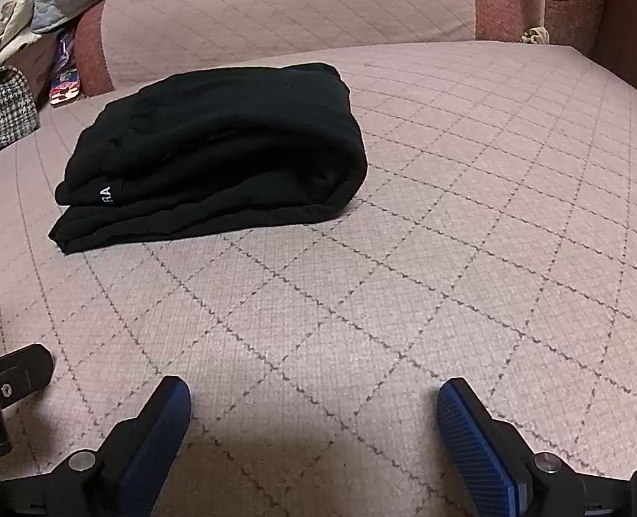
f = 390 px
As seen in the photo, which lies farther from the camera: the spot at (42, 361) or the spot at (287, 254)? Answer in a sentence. The spot at (287, 254), it's more distant.
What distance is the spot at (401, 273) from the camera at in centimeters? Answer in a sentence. That's 17.2 cm.
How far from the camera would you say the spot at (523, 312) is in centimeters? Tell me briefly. Roughly 14.3 cm from the viewpoint.
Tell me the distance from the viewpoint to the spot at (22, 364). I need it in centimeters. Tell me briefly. 12.4 cm from the camera.
